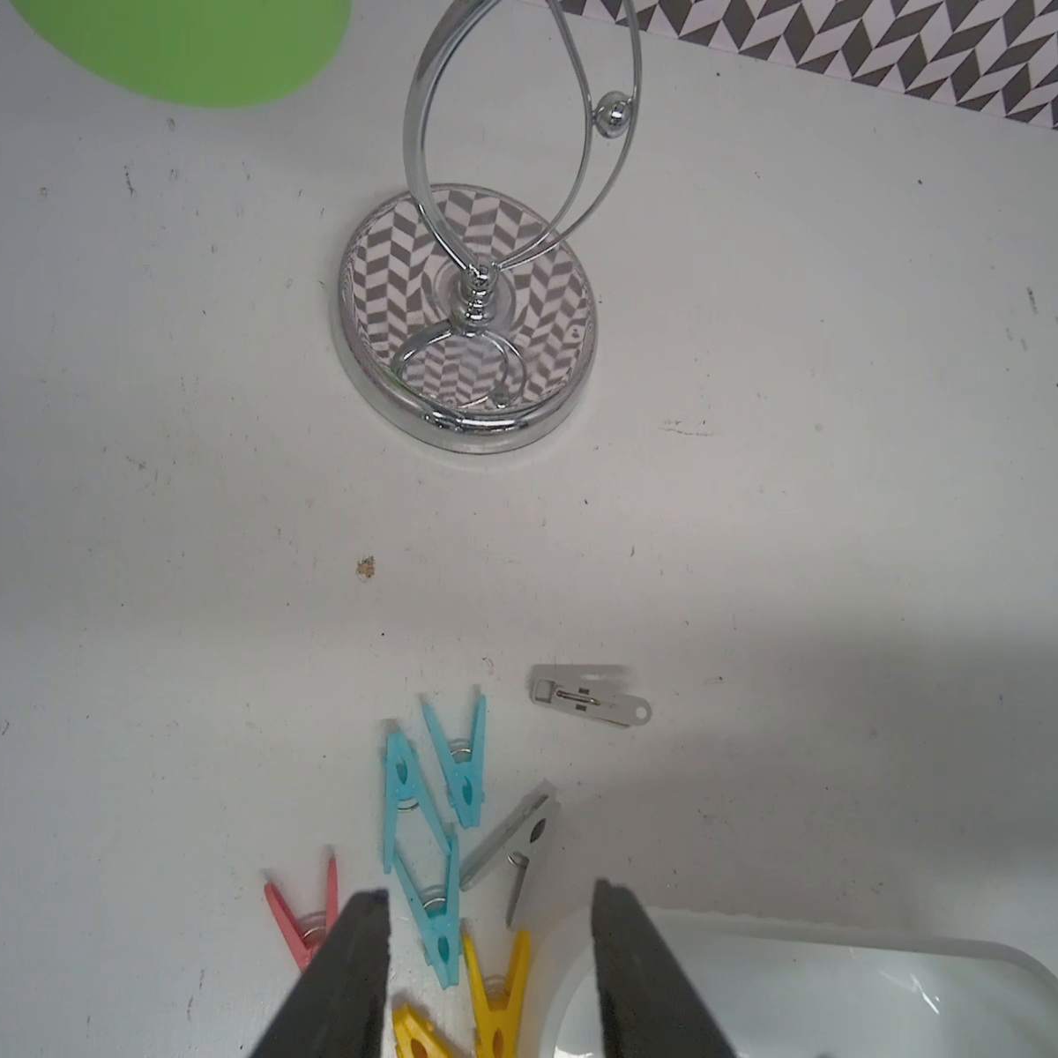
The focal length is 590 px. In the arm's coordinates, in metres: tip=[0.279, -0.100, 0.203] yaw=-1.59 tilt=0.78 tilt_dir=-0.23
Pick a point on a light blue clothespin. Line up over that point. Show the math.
Light blue clothespin: pixel (460, 773)
Going straight down, the gripper lands at: (362, 791)
Offset right in the picture ≈ 0.045 m
Offset up in the picture ≈ 0.008 m
Picture right, in the arm's axes = (cos(yaw), sin(yaw)) = (cos(-1.59), sin(-1.59)) = (-0.019, -1.000)
Picture up, in the arm's axes = (-sin(yaw), cos(yaw)) = (1.000, -0.019)
Move = offset right × picture right + offset up × picture up = 0.045 × (-0.019, -1.000) + 0.008 × (1.000, -0.019) = (0.007, -0.045) m
Goal = tip + move = (0.279, -0.100) + (0.007, -0.045) = (0.286, -0.145) m
Length of the move = √(0.007² + (-0.045)²) = 0.046 m
Lined up before moving (within 0.02 m)? 0.046 ≥ 0.02, so no
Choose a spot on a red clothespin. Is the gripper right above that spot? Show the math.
Red clothespin: pixel (290, 927)
Going straight down, the gripper lands at: (362, 791)
Offset right in the picture ≈ -0.029 m
Offset up in the picture ≈ -0.050 m
Picture right, in the arm's axes = (cos(yaw), sin(yaw)) = (cos(-1.59), sin(-1.59)) = (-0.019, -1.000)
Picture up, in the arm's axes = (-sin(yaw), cos(yaw)) = (1.000, -0.019)
Move = offset right × picture right + offset up × picture up = -0.029 × (-0.019, -1.000) + (-0.050) × (1.000, -0.019) = (-0.049, 0.030) m
Goal = tip + move = (0.279, -0.100) + (-0.049, 0.030) = (0.230, -0.070) m
Length of the move = √((-0.049)² + 0.030²) = 0.057 m
Lined up (within 0.02 m)? 0.057 ≥ 0.02, so no
